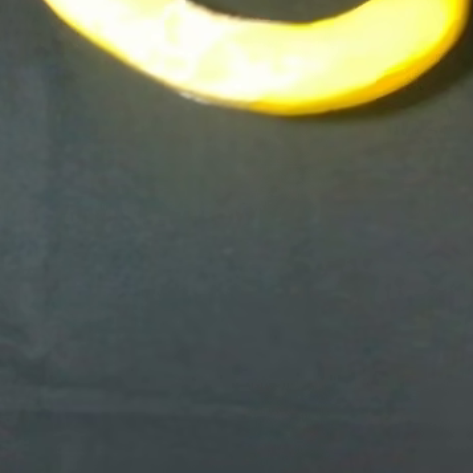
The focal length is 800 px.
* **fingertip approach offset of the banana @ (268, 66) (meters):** 0.201
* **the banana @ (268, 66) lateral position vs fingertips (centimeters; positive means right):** +3.7
